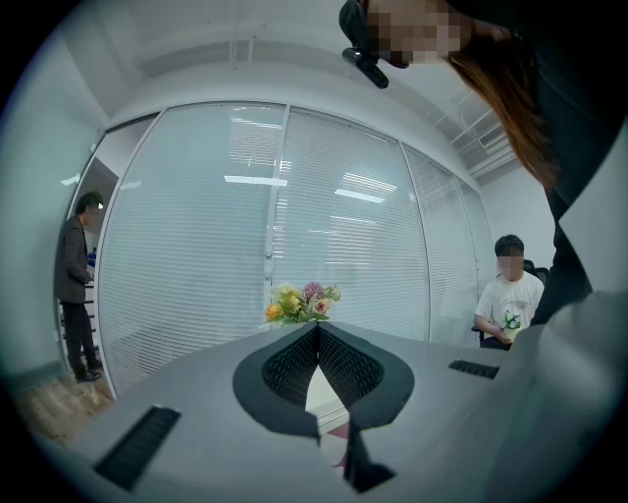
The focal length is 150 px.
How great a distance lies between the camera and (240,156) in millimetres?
712

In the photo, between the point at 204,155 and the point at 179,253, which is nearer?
the point at 179,253

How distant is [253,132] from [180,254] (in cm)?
84.1

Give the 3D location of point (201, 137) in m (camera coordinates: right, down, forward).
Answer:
(-0.722, -0.729, 0.665)

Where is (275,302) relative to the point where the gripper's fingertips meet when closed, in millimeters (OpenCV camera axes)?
(-140, 115, 358)

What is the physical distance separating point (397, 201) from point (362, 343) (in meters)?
1.111

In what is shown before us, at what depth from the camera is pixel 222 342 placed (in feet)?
1.810

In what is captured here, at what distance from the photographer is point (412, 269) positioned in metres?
0.879

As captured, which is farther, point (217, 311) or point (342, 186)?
point (342, 186)

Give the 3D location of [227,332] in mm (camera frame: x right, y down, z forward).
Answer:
(-399, 370, 567)

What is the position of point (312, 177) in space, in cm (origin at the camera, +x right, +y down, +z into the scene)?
(-1.4, -42.8, 80.4)

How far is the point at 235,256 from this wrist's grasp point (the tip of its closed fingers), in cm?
64.2

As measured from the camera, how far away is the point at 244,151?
72.2 cm

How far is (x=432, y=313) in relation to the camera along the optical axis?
0.873m

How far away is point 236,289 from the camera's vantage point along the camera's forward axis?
613 millimetres

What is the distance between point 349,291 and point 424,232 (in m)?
0.764

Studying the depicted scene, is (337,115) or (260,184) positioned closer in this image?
(260,184)

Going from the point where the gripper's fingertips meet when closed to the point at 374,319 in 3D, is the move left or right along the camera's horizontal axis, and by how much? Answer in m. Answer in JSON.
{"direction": "right", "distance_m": 0.324}

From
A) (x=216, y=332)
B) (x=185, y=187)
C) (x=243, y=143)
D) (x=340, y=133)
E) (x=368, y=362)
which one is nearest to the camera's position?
(x=368, y=362)

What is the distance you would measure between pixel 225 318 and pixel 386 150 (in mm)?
1586

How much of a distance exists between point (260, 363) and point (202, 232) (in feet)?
2.504

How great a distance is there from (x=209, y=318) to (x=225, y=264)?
0.860 ft

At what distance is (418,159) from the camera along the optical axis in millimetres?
1148

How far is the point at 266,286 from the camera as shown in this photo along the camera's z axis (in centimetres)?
63.9

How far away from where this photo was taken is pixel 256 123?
0.773 m

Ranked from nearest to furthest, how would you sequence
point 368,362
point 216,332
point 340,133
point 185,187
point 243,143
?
point 368,362 → point 216,332 → point 185,187 → point 243,143 → point 340,133

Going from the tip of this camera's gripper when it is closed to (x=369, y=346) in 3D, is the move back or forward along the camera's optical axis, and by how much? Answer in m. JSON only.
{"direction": "back", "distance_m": 0.037}
